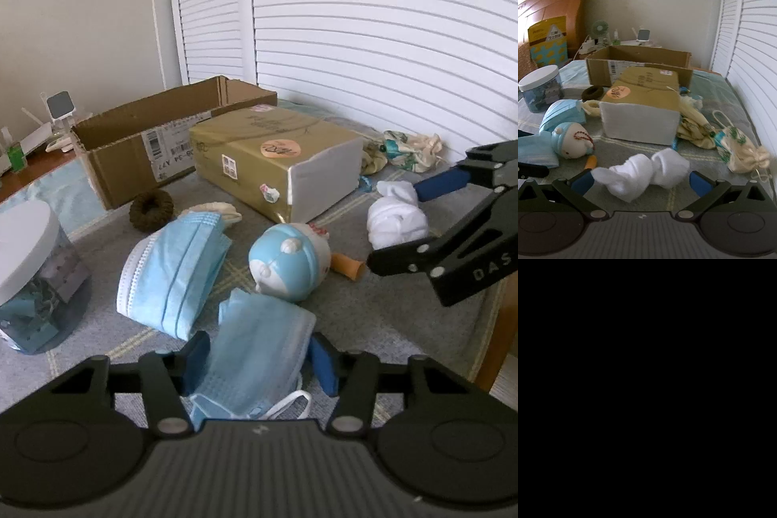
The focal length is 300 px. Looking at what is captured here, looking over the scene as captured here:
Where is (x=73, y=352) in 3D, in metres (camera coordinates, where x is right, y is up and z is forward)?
(-0.127, -0.063, 0.167)

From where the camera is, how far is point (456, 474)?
0.035 metres

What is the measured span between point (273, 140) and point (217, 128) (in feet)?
0.203

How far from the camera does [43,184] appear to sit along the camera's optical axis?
0.343 meters

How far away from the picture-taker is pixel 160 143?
0.860 ft

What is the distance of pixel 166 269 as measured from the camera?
0.173 metres

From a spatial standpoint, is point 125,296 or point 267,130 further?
point 267,130

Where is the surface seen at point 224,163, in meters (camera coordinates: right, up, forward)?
(-0.030, 0.082, 0.246)

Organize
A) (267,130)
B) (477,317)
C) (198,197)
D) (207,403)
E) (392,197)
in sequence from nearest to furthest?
(207,403)
(477,317)
(392,197)
(267,130)
(198,197)

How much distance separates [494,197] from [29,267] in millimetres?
270

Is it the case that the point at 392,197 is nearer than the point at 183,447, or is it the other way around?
the point at 183,447

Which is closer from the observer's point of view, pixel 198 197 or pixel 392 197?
pixel 392 197

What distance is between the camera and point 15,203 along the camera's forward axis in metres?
0.319

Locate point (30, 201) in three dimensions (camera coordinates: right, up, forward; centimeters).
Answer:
(-17.7, 4.6, 17.7)

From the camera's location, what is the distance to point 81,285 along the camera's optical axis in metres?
0.206

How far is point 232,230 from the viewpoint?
237 millimetres

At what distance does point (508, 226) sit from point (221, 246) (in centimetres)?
17.0

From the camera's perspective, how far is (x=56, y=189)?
0.326 meters

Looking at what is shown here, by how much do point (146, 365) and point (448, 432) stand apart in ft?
0.291

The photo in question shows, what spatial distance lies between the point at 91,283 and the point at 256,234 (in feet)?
0.455

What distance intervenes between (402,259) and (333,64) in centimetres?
38.8

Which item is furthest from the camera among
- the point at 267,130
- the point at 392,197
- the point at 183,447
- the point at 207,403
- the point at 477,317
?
the point at 267,130

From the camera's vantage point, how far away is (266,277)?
16.6cm
